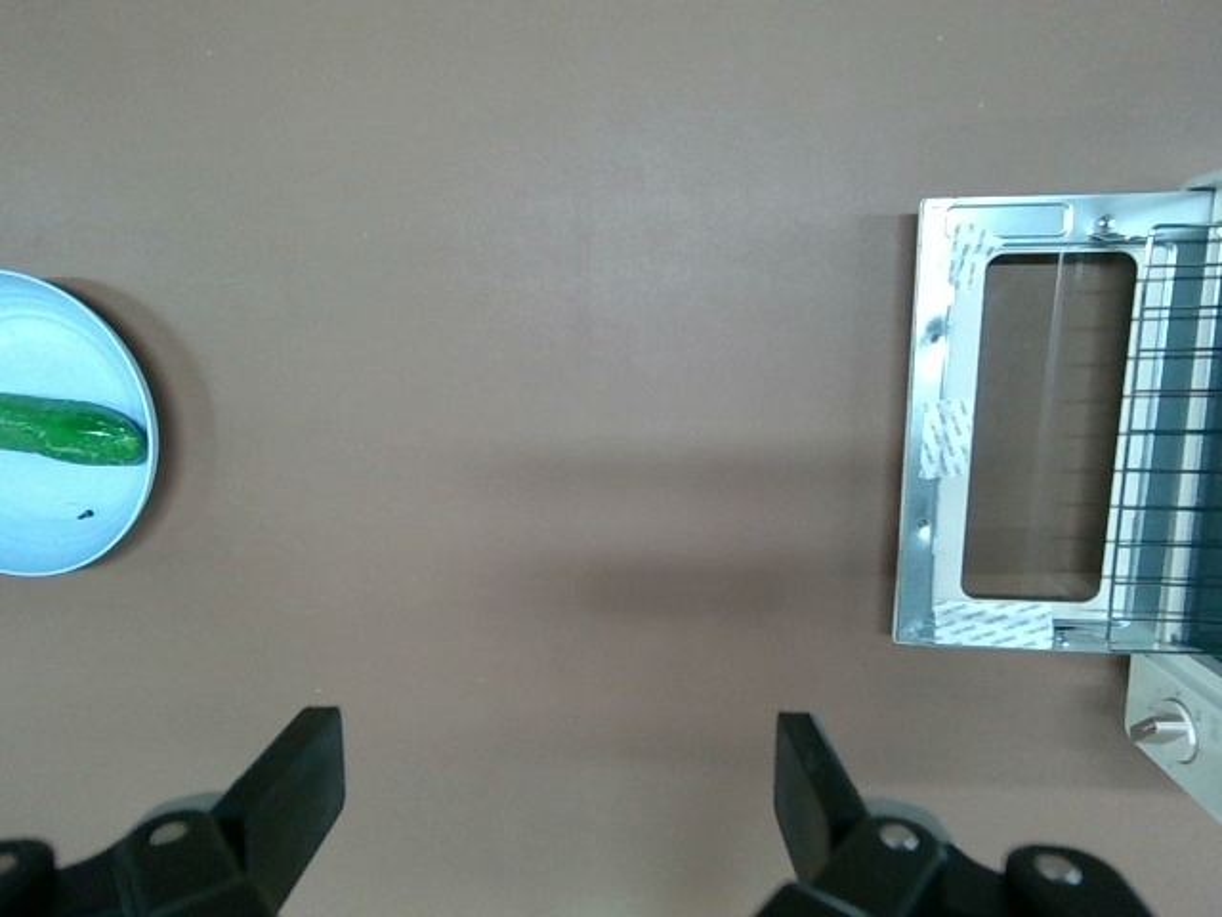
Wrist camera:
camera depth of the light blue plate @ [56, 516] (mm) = 568
